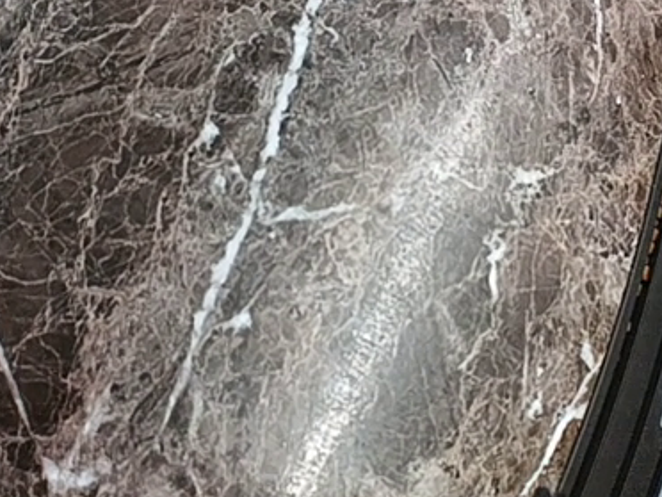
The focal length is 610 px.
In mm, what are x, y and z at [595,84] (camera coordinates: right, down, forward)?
(146, -89, 307)

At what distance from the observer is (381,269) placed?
0.246m

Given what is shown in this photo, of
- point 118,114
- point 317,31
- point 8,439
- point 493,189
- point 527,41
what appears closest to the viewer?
point 8,439

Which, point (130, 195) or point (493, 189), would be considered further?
point (493, 189)

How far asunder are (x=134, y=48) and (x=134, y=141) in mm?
37

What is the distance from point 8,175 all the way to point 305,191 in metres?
0.113

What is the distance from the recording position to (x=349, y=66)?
251mm

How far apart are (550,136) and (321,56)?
0.408 feet

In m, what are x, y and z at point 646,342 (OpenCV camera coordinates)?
(0.170, 0.053, 0.298)

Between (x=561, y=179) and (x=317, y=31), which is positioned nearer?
(x=317, y=31)

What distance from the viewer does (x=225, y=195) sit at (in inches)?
8.88

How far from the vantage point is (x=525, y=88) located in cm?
28.7

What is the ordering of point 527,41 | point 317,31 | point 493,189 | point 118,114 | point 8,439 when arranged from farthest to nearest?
point 527,41
point 493,189
point 317,31
point 118,114
point 8,439

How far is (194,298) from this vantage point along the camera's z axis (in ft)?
0.712

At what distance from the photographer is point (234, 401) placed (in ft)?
0.715

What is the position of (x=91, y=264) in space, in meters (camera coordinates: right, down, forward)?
(-0.084, 0.006, 0.205)

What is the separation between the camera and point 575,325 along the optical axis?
28.0 centimetres

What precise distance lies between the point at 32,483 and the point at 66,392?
0.118ft

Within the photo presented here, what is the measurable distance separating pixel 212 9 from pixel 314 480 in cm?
19.0

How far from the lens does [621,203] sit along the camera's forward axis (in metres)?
0.303

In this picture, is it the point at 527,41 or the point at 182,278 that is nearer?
the point at 182,278

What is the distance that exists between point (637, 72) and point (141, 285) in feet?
0.983

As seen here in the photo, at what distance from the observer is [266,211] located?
231 millimetres
